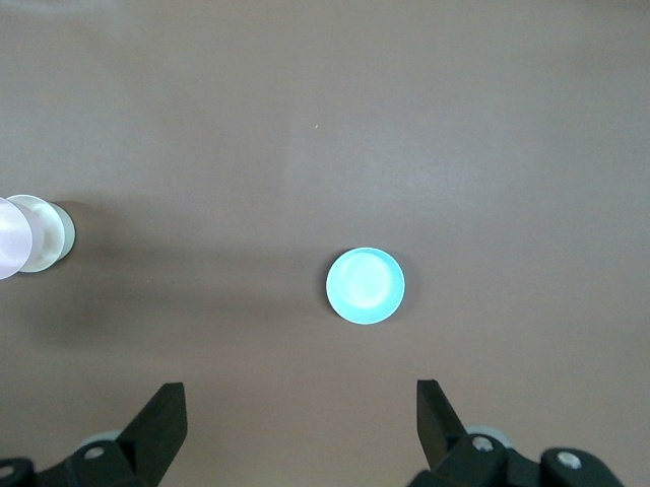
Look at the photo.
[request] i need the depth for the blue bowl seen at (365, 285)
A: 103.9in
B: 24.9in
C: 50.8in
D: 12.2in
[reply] B
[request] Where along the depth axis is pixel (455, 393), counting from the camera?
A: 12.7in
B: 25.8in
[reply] B
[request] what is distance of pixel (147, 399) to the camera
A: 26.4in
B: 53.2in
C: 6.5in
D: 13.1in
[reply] A
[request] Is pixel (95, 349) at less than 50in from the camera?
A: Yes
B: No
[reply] A
